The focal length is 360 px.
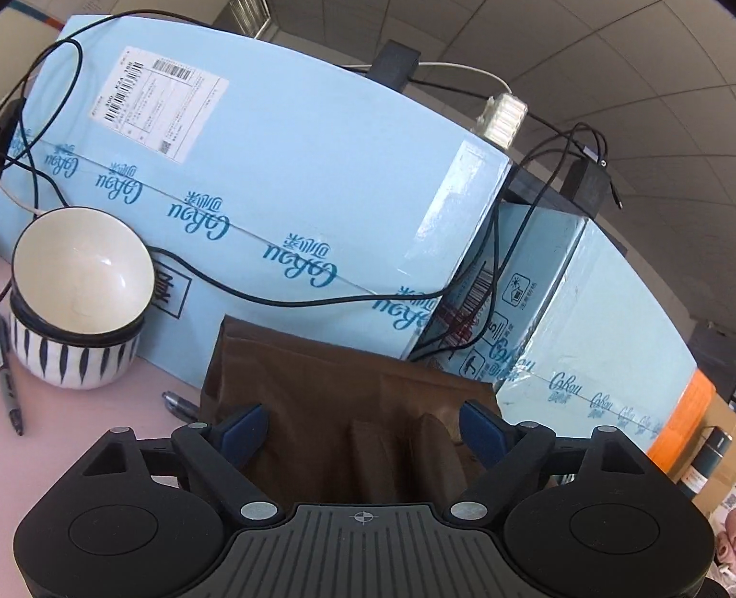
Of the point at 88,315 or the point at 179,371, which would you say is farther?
the point at 179,371

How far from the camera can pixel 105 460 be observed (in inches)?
2.72

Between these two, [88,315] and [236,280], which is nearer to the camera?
[88,315]

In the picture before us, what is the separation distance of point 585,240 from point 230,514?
1.035ft

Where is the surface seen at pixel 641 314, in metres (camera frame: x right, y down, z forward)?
(0.319, 0.013, 0.328)

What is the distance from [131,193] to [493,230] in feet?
1.07

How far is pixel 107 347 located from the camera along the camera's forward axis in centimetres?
17.7

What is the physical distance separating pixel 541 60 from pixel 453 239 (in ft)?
8.71

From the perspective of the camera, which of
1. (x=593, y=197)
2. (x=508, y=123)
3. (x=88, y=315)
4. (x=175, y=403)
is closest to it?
(x=88, y=315)

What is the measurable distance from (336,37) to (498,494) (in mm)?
4127

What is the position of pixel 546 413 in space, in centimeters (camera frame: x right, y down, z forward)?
(18.4, 11.5, 32.2)

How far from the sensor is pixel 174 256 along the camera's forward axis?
0.24m

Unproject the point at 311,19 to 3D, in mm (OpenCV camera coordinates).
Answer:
(-556, -2838, 2773)

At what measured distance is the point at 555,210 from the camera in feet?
0.93

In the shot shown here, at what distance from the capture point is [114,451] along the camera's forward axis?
73 millimetres

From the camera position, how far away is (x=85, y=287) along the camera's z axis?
199 millimetres

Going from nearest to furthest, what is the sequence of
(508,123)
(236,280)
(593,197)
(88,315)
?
(88,315) < (236,280) < (508,123) < (593,197)

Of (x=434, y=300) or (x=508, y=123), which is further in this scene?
(x=508, y=123)

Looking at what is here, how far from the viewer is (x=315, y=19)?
277.1 cm

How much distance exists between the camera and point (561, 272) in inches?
10.65

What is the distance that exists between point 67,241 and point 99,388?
0.11 metres

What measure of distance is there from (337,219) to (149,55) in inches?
9.25

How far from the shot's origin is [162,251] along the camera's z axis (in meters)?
0.24
